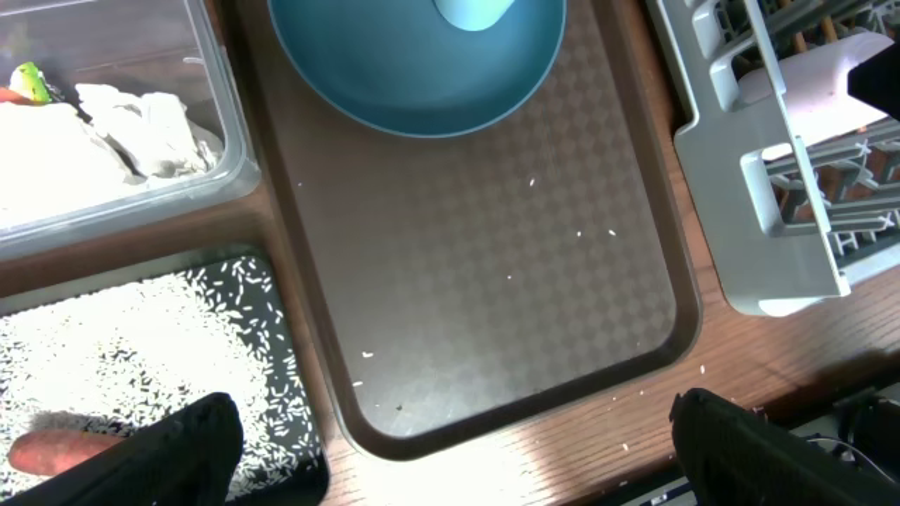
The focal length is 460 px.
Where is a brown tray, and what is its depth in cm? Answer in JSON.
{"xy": [488, 241], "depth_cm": 35.7}
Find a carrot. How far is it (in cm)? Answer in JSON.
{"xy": [48, 451], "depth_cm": 27.9}
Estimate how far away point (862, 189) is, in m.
0.395
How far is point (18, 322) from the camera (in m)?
0.301
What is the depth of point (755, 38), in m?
0.291
